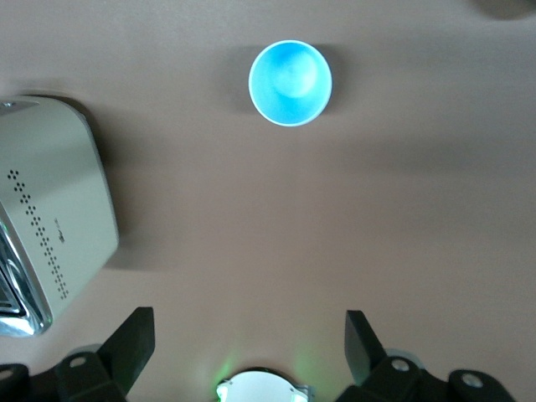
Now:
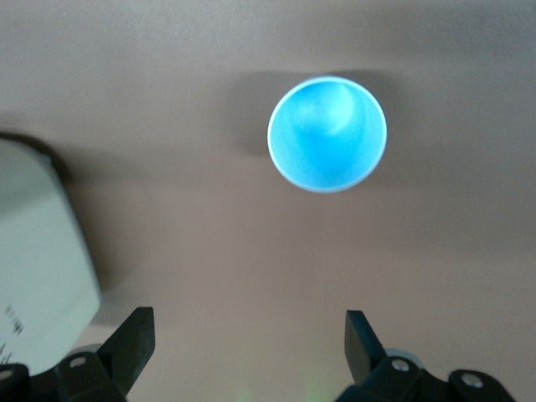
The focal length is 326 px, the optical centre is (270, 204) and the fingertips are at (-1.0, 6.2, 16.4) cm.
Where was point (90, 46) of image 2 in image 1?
[121, 26]
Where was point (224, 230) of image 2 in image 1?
[220, 178]
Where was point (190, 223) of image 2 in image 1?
[193, 171]
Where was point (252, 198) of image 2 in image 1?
[242, 149]
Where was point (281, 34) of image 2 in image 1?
[263, 17]
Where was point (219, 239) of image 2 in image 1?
[216, 186]
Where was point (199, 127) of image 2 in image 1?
[202, 91]
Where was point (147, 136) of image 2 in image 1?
[162, 98]
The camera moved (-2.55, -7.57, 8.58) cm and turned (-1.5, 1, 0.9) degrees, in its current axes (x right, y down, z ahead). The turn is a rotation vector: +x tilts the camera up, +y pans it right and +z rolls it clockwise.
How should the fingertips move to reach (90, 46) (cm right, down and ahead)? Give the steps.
In image 1: (121, 26)
Lens distortion: small, but the shift is too small to rely on once the turn is undone
Estimated depth ≈ 27.4 cm
Right of the camera ≈ -15.4 cm
Down from the camera ≈ -13.5 cm
From the fingertips = (right, down, depth) − fingertips = (-15.4, -13.5, 27.4) − (-1.0, 6.2, 16.4) = (-14.4, -19.7, 11.0) cm
Between the fingers? no
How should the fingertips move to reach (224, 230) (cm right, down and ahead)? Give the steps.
In image 1: (220, 178)
Lens distortion: small
Corrected for the turn = (220, 178) rotated by (1.5, -1, -0.9) degrees = (214, 170)
Parallax in y = 170 − 230 = -60 px
Pixels from centre = 170 − 204 = -34 px
Depth = (focal length × move down − pixels from centre × move ahead) ÷ parallax = (326 × (-7.57) − (-34) × 8.58) ÷ (-60) = (-2467.82 − (-291.72)) ÷ (-60) = -2176.1 ÷ (-60) = 36.3 cm
Right of the camera = (x − centre x) × depth ÷ focal length = (224 − 270) × 36.3 ÷ 326 = -5.1 cm
Down from the camera = (y − centre y) × depth ÷ focal length = (230 − 204) × 36.3 ÷ 326 = 2.9 cm
From the fingertips = (right, down, depth) − fingertips = (-5.1, 2.9, 36.3) − (-1.0, 6.2, 16.4) = (-4.1, -3.3, 19.9) cm
Between the fingers? no
